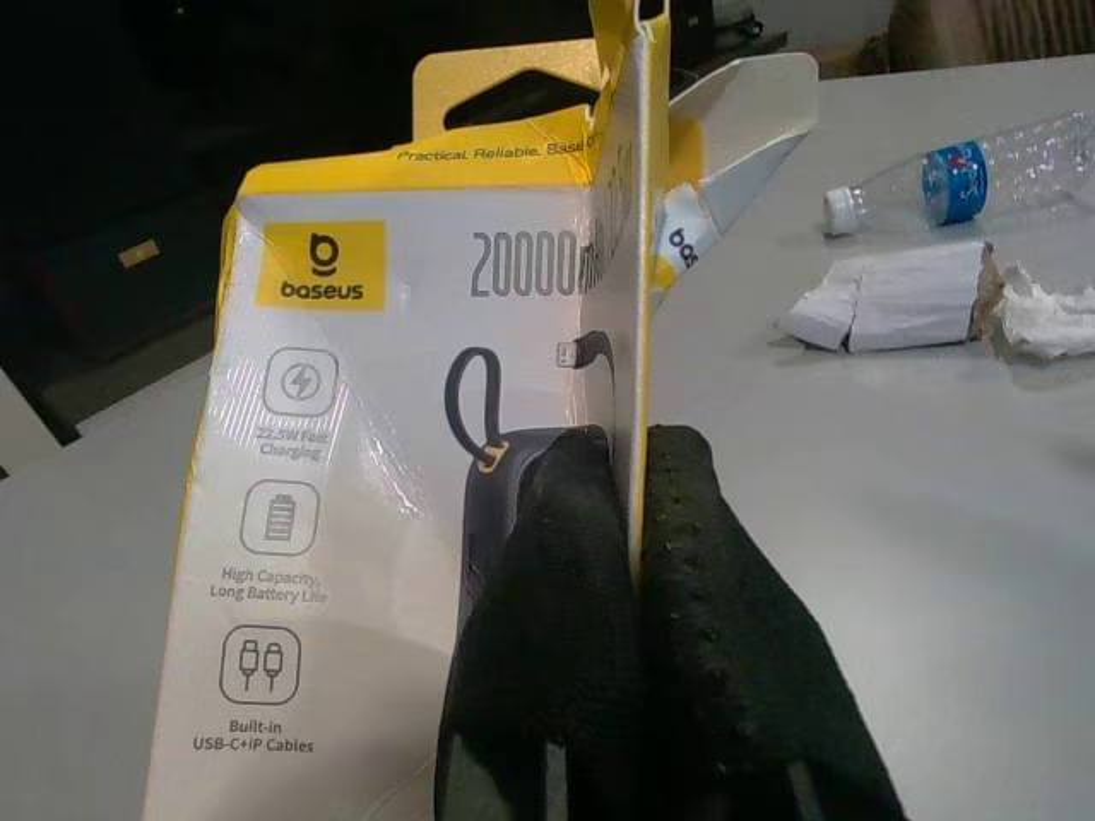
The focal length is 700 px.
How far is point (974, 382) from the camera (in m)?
0.316
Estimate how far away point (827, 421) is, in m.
0.318
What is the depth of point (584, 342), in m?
0.119
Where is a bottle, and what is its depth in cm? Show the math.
Position in the image: (1029, 166)
Endpoints: (952, 146), (972, 217)
Size in pixels = √((972 − 952)² + (217 − 146)²) = 74 px
True size ≈ 4.5 cm
Distance from the camera = focal length × true size / size in pixels = 700 × 4.5 / 74 = 42.6 cm
